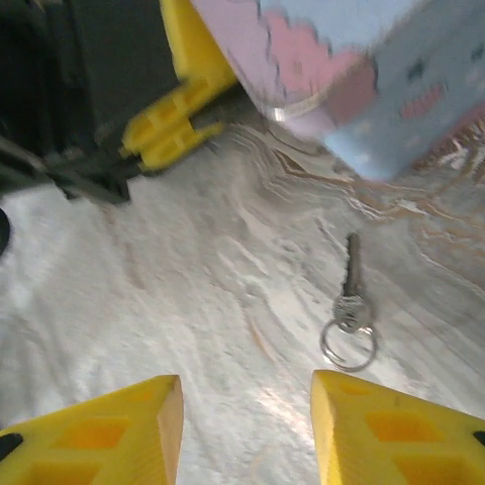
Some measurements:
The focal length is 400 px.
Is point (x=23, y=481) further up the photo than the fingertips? no
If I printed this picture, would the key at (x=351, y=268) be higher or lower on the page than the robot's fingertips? higher
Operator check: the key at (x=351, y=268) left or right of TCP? right
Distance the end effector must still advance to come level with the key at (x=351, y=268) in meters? 0.071
